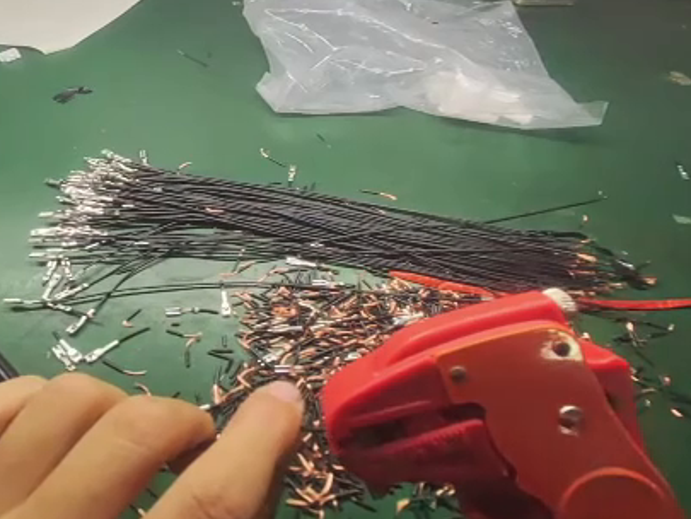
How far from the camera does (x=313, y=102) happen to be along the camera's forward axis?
376 mm

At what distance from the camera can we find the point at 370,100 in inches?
15.28

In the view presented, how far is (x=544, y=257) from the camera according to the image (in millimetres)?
336

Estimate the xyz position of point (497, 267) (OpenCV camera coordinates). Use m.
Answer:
(0.085, 0.002, 0.331)

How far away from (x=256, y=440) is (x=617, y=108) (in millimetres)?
453

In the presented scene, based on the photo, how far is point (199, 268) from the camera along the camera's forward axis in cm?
31.0

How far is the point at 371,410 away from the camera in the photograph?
0.473 ft

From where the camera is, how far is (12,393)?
14.3cm

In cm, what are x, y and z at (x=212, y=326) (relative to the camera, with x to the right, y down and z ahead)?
(-6.8, 4.2, 29.4)

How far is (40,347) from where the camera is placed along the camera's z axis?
0.277 metres

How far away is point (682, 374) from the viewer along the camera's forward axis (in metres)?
0.319

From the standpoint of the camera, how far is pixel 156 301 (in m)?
0.296

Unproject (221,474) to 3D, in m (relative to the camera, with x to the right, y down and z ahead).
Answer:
(-0.026, 0.055, 0.129)

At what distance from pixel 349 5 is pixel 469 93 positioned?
0.433ft

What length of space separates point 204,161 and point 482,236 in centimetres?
18.8
